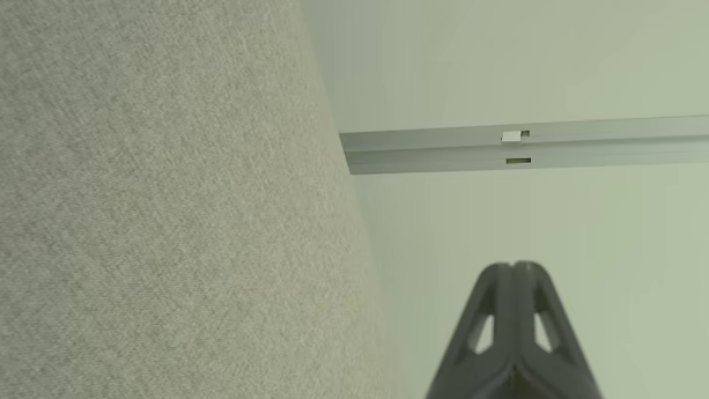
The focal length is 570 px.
Can you tell if pixel (258, 93) is more than 20cm away from the camera? Yes or no? -> yes
I need the actual distance from pixel (691, 233) to pixel (57, 307), not the on-screen one. Use cm. -> 82.1
Find the distance between pixel (611, 27) and pixel (258, 93). Use cm. -> 48.2
Depth reading at pixel (57, 307) in cm? -> 18.9
Answer this for the image: pixel (51, 126) closer to the camera than pixel (596, 79)? Yes or no? -> yes
How far from the camera would you say pixel (611, 27) is in cm? -> 62.1
Camera-to-pixel (691, 233) range in cm? -> 76.2
Depth reading at pixel (229, 76) in cm? -> 28.5
